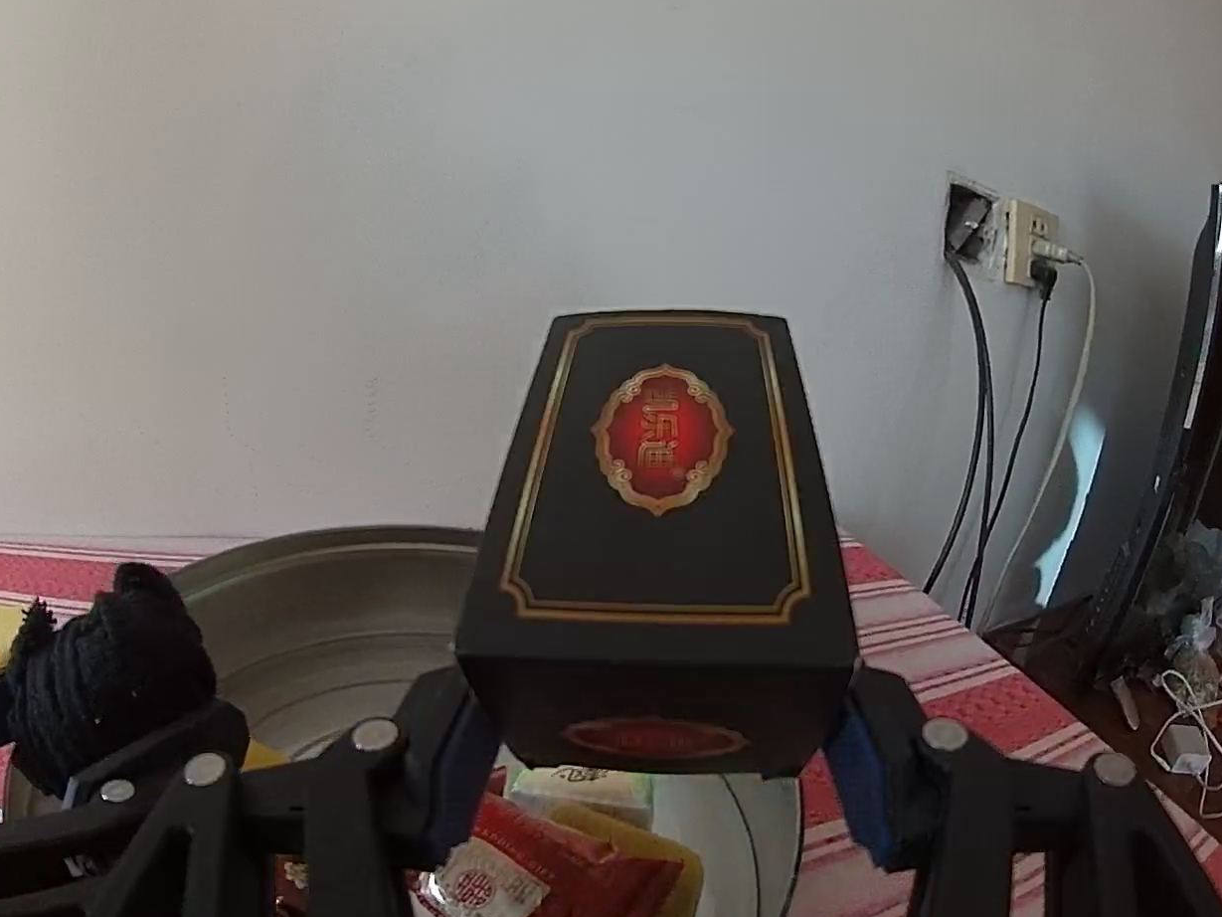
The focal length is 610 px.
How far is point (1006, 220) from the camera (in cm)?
49.2
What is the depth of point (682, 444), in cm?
10.4
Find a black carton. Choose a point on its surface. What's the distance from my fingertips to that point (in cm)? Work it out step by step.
Where the fingertips would meet: pixel (661, 630), depth ≈ 12.9 cm
Black carton: pixel (660, 606), depth ≈ 8.4 cm
Ahead = object depth − fingertip depth = 8.4 − 12.9 = -4.5 cm
Right of the fingertips ≈ -0.1 cm
Down from the fingertips ≈ -1.6 cm
Distance = √(ahead² + right² + down²) = √((-4.5)² + (-0.1)² + (-1.6)²) = 4.8 cm
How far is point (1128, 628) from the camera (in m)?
0.51
